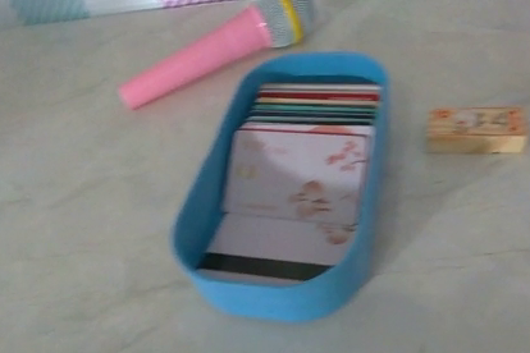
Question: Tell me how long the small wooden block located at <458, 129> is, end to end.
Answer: 6.1 centimeters

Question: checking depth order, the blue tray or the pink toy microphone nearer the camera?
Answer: The blue tray

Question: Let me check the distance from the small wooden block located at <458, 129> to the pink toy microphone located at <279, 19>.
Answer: 18.1 centimeters

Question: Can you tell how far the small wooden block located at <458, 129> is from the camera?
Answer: 32.4 centimeters

